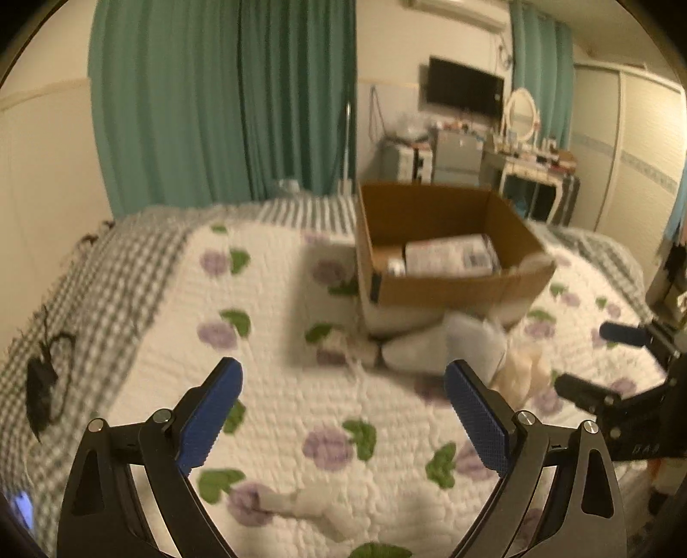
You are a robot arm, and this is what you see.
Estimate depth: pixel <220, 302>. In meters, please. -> 0.305m
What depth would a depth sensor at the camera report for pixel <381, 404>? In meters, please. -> 0.242m
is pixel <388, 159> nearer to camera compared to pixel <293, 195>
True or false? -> false
